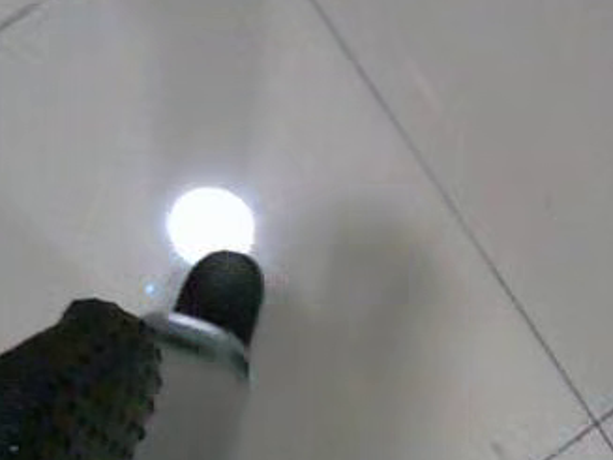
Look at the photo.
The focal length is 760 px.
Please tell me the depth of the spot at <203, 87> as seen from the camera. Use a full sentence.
The estimated depth of the spot at <203, 87> from the camera is 23.4 inches.
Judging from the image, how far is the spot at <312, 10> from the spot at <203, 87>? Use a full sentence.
The spot at <312, 10> and the spot at <203, 87> sit about 4.0 inches from each other.
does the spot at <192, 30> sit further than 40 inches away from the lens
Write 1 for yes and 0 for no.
0
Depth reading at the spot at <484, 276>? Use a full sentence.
By my estimate, the spot at <484, 276> is 23.7 inches from the camera.
